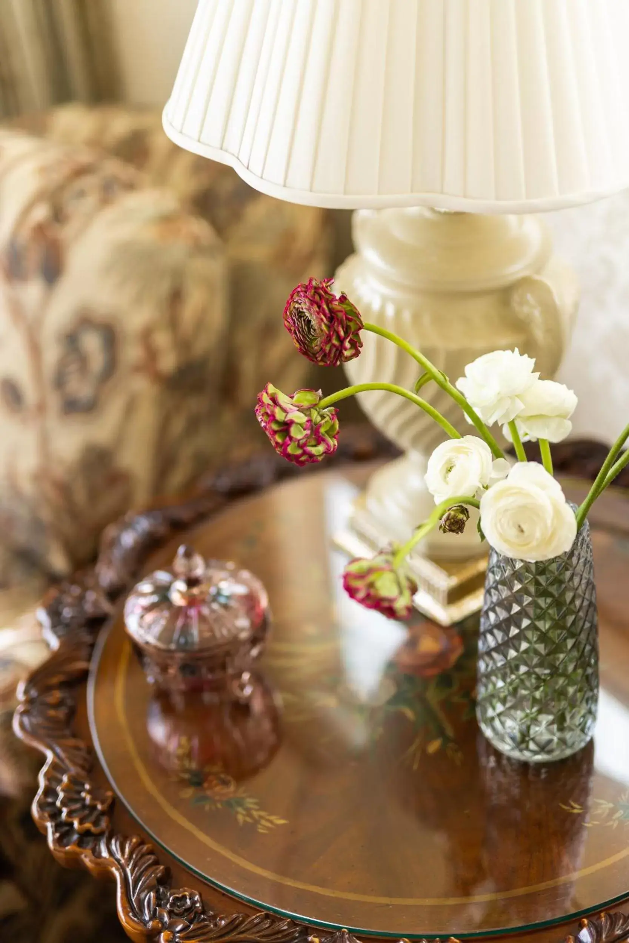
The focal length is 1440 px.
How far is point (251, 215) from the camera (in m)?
1.742
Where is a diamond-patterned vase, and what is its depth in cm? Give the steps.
Position in the image: (539, 655)
Edges: (533, 762), (586, 522)
Size in the image = sqrt((586 - 533)^2 + (762 - 522)^2) = 246 px
Physical size: about 18.0 cm
Distance from the camera = focal length * physical size / size in the image = 1440 * 18.0 / 246 = 105.4 cm
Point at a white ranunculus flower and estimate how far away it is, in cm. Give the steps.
Position in the image: (528, 515)
Edges: (505, 479), (554, 555)
Size in the image = sqrt((554 - 505)^2 + (555 - 479)^2) = 90 px
Physical size: about 5.8 cm
Distance from the camera = focal length * physical size / size in the image = 1440 * 5.8 / 90 = 92.8 cm
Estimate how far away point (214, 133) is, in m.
1.038
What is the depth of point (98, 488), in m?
1.624
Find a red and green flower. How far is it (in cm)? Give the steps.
Position in the image: (323, 323)
Edges: (298, 285), (347, 360)
Size in the image = sqrt((347 - 298)^2 + (360 - 285)^2) = 90 px
Physical size: about 5.6 cm
Distance from the camera = focal length * physical size / size in the image = 1440 * 5.6 / 90 = 89.6 cm
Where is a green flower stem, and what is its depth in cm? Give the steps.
Position in the image: (440, 384)
Edges: (369, 323), (503, 457)
Size in the image = sqrt((503 - 369)^2 + (457 - 323)^2) = 190 px
Physical size: about 12.6 cm
Distance from the camera = focal length * physical size / size in the image = 1440 * 12.6 / 190 = 95.5 cm
